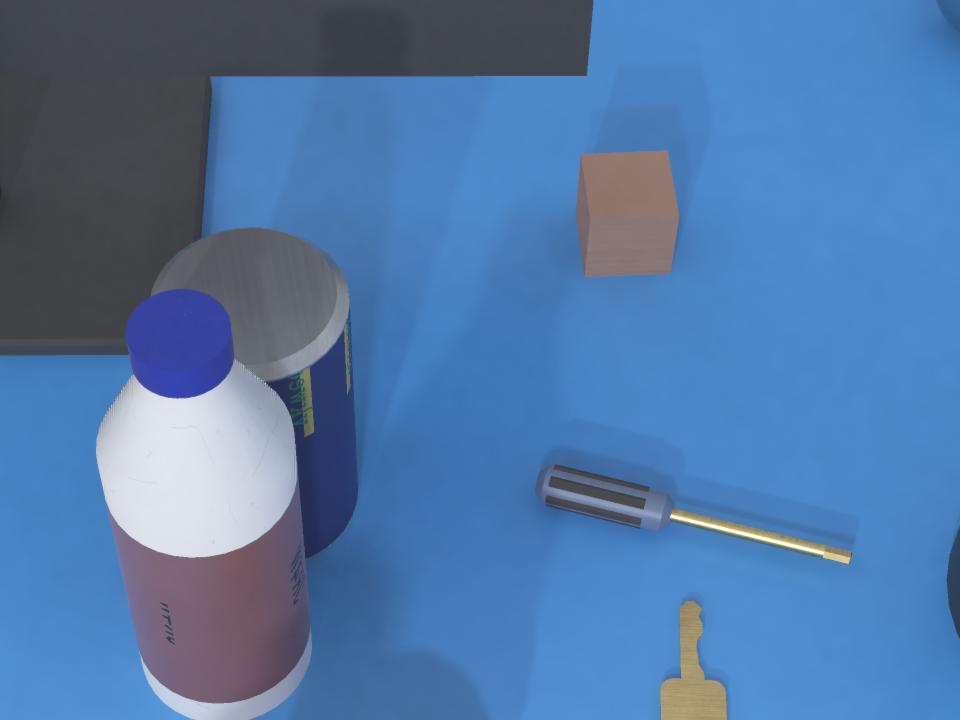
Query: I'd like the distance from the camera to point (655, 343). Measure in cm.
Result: Close to 82.3 centimetres.
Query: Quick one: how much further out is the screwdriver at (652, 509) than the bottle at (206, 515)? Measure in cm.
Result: I'd say 14.4 centimetres.
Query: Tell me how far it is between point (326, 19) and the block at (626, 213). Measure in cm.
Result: Close to 14.1 centimetres.
